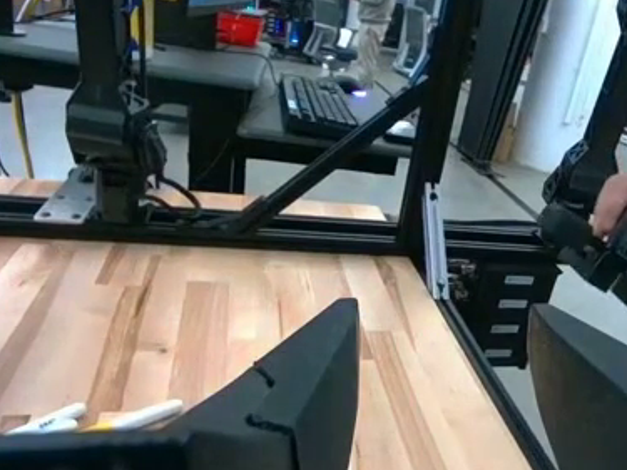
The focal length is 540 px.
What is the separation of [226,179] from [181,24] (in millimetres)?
308

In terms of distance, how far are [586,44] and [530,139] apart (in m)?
0.74

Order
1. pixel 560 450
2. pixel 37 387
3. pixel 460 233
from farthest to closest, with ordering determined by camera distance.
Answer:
pixel 460 233, pixel 37 387, pixel 560 450

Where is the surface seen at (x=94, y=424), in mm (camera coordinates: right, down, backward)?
(-153, 134, -413)

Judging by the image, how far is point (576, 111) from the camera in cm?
348.2

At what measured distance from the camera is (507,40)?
337.9 centimetres

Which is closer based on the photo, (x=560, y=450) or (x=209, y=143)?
(x=560, y=450)

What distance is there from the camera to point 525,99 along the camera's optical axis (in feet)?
12.22

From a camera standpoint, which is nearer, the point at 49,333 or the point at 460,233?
the point at 49,333

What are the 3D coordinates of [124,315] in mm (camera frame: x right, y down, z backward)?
(-172, 74, -537)

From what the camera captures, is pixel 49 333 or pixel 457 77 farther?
pixel 457 77

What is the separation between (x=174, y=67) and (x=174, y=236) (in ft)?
1.33

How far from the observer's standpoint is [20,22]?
98.6 centimetres

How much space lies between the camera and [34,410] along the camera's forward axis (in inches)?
16.61

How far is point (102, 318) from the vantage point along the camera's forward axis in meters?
0.53

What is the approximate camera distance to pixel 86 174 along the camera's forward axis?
728 millimetres

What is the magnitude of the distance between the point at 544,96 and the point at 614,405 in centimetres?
402.8

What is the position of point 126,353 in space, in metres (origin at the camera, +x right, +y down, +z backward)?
(-0.155, 0.100, -0.487)

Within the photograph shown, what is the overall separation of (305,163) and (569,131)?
3171 millimetres

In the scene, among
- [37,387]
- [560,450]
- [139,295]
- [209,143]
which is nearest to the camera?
[560,450]

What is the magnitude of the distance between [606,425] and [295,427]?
0.04 m

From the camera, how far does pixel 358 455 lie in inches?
15.78

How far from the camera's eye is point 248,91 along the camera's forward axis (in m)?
0.96
